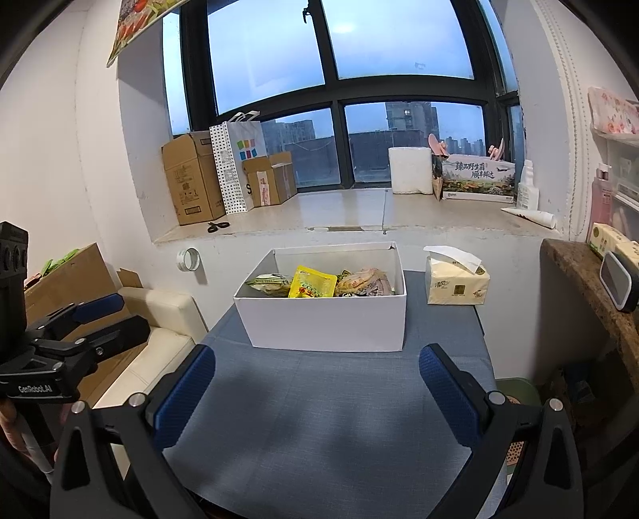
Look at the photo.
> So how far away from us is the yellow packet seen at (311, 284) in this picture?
480 mm
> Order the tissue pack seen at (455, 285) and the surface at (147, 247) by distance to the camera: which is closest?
the tissue pack seen at (455, 285)
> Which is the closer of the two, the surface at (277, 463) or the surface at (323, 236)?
the surface at (277, 463)
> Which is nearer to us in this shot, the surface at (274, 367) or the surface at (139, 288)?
the surface at (274, 367)
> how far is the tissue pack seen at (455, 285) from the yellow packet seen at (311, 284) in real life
293 mm
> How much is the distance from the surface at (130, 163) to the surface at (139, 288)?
637 mm
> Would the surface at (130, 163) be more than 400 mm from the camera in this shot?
yes
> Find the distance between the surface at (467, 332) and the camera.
391 mm
